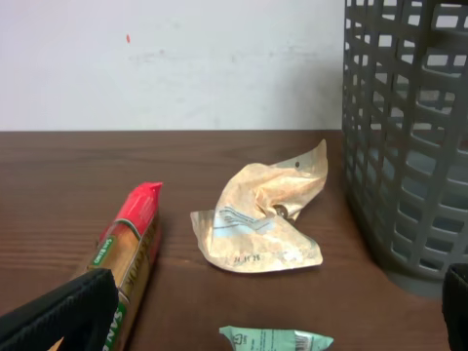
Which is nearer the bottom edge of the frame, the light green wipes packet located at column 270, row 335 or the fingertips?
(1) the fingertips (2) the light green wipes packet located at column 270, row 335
(2)
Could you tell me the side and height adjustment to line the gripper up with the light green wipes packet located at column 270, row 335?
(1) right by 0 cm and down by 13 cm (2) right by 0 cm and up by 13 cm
(1)
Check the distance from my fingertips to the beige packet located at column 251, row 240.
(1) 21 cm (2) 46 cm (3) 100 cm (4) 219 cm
(1)
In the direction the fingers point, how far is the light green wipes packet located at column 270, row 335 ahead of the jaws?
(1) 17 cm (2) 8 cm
(2)
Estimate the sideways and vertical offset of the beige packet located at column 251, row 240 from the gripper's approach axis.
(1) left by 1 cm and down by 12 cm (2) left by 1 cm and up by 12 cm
(1)
